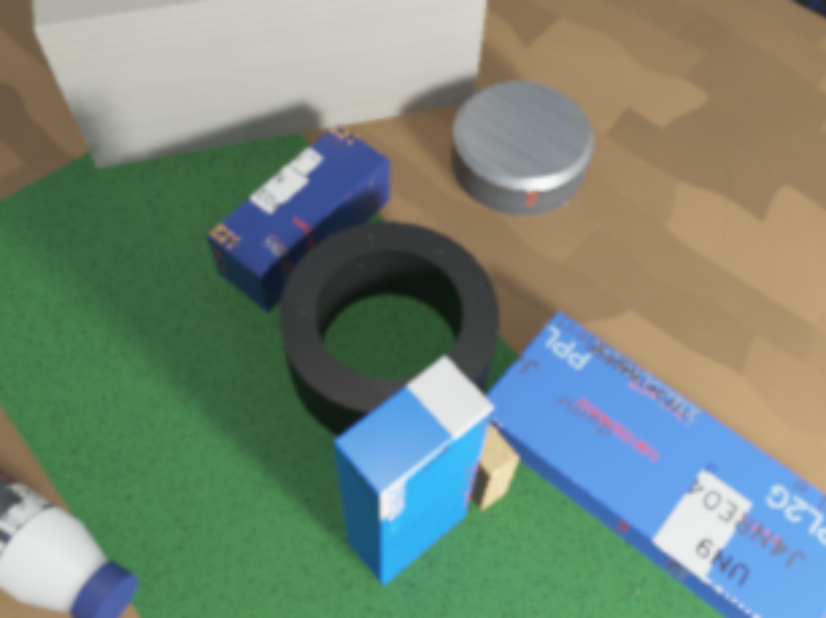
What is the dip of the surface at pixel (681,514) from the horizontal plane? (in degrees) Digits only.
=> 0
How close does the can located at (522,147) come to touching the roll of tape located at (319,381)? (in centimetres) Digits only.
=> 5.8
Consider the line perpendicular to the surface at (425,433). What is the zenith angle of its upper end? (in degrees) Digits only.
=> 0
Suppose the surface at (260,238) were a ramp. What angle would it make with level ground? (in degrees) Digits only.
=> 0
